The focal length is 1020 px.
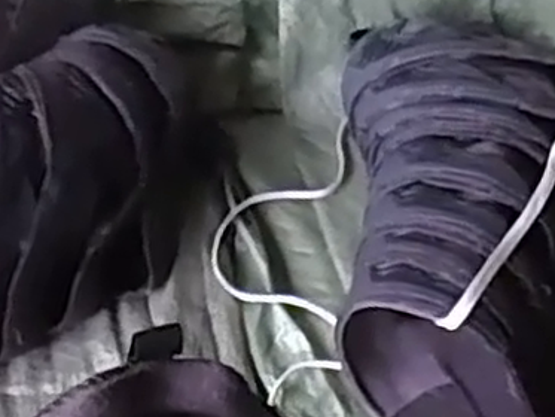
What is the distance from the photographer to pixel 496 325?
0.65 metres

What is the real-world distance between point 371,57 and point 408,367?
0.26 metres

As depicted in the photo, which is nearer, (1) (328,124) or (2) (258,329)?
(2) (258,329)

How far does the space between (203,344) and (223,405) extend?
1.588 ft

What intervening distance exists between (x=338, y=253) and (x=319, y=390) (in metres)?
0.12

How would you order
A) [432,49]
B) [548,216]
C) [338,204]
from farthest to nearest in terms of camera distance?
1. [338,204]
2. [432,49]
3. [548,216]

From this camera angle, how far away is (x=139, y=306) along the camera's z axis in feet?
2.80

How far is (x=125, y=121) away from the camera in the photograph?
80.7 centimetres

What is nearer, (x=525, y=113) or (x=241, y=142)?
(x=525, y=113)

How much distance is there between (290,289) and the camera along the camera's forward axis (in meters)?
0.85

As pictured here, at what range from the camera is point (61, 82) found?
0.81 m

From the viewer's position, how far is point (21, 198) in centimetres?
76.8

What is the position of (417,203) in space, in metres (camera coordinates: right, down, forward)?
(0.101, -0.004, 0.734)

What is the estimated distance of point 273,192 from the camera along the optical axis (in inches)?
35.16

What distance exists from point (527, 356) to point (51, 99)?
402 millimetres

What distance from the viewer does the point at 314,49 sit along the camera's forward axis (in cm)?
91.5

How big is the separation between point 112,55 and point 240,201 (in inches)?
6.32

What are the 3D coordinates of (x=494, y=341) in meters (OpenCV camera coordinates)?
(0.139, 0.086, 0.645)

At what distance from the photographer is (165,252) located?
2.804ft

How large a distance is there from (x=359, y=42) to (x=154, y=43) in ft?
0.56

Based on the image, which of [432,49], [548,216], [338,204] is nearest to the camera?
[548,216]

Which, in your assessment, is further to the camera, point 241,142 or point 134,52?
point 241,142

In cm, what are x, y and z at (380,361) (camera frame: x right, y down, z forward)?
(7.9, 11.8, 78.7)
